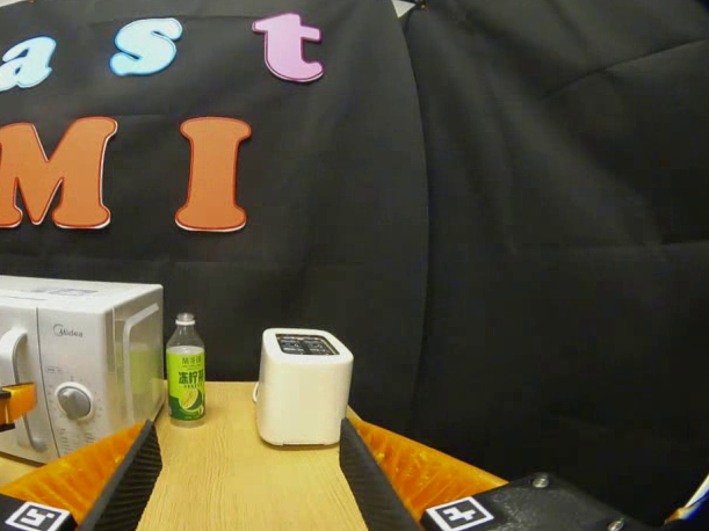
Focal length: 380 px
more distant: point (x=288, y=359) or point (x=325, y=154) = point (x=325, y=154)
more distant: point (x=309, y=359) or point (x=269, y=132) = point (x=269, y=132)
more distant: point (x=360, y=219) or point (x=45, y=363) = point (x=360, y=219)
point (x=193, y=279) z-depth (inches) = 29.4
